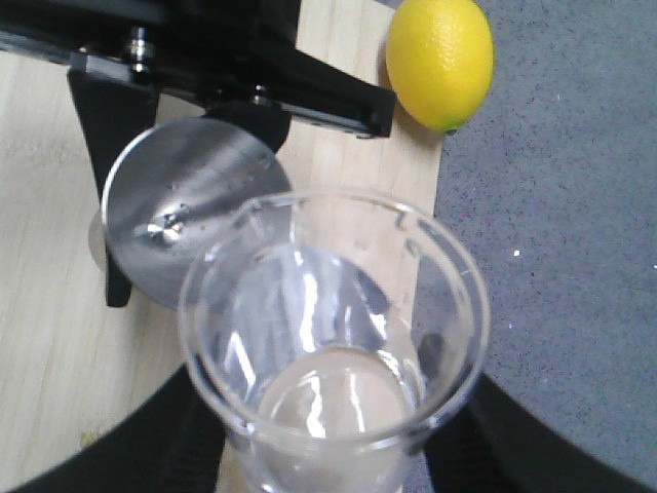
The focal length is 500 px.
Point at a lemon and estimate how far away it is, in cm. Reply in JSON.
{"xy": [438, 46], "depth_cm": 29.1}
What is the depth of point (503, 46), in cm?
41.8
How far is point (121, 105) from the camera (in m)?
0.138
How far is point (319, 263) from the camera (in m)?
0.110
